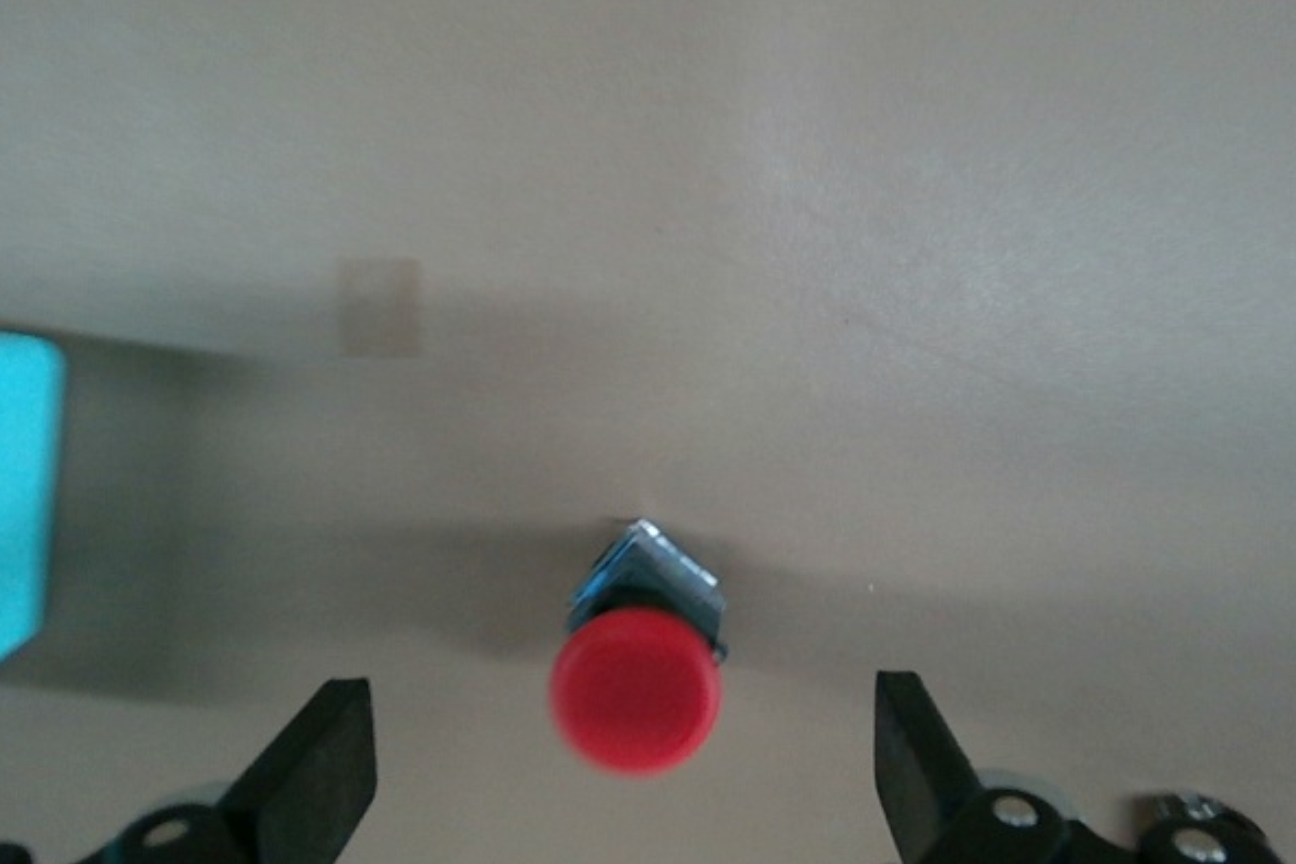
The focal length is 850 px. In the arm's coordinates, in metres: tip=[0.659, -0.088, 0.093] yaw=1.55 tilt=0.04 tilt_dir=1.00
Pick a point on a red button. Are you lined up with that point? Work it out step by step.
Red button: pixel (637, 685)
Going straight down, the gripper lands at: (632, 639)
Gap right in the picture ≈ 0.000 m
Gap up in the picture ≈ -0.010 m
Picture right, in the arm's axes = (cos(yaw), sin(yaw)) = (cos(1.55), sin(1.55)) = (0.021, 1.000)
Picture up, in the arm's axes = (-sin(yaw), cos(yaw)) = (-1.000, 0.021)
Move = gap right · picture right + gap up · picture up = 0.000 · (0.021, 1.000) + (-0.010) · (-1.000, 0.021) = (0.010, 0.000) m
New position = tip + move = (0.659, -0.088) + (0.010, 0.000) = (0.669, -0.088) m
Length of the move = √(0.010² + 0.000²) = 0.010 m
Lined up (within 0.02 m)? 0.010 < 0.02, so yes
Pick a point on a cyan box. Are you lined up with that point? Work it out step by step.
Cyan box: pixel (12, 490)
Going straight down, the gripper lands at: (632, 639)
Gap right in the picture ≈ -0.171 m
Gap up in the picture ≈ 0.027 m
Picture right, in the arm's axes = (cos(yaw), sin(yaw)) = (cos(1.55), sin(1.55)) = (0.021, 1.000)
Picture up, in the arm's axes = (-sin(yaw), cos(yaw)) = (-1.000, 0.021)
Move = gap right · picture right + gap up · picture up = -0.171 · (0.021, 1.000) + 0.027 · (-1.000, 0.021) = (-0.031, -0.170) m
New position = tip + move = (0.659, -0.088) + (-0.031, -0.170) = (0.628, -0.258) m
Length of the move = √((-0.031)² + (-0.170)²) = 0.173 m
Lined up (within 0.02 m)? 0.173 ≥ 0.02, so no
